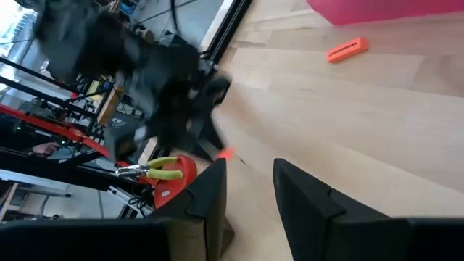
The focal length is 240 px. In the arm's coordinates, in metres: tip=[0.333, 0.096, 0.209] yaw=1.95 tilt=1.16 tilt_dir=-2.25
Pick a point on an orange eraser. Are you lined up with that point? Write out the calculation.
Orange eraser: at (355, 46)
Going straight down, the gripper lands at: (405, 228)
Offset right in the image ≈ 0.024 m (as if seen from straight overhead; perspective puts the point's pixel left of the landing spot)
Offset up in the image ≈ 0.249 m
Image right, in the arm's axes = (cos(yaw), sin(yaw)) = (cos(1.95), sin(1.95)) = (-0.370, 0.929)
Image up, in the arm's axes = (-sin(yaw), cos(yaw)) = (-0.929, -0.370)
Move = offset right × image right + offset up × image up = 0.024 × (-0.370, 0.929) + 0.249 × (-0.929, -0.370) = (-0.240, -0.070) m
Target = tip + move = (0.333, 0.096) + (-0.240, -0.070) = (0.093, 0.026) m
Distance to move = √((-0.240)² + (-0.070)²) = 0.250 m
Lined up (within 0.02 m)? 0.250 ≥ 0.02, so no
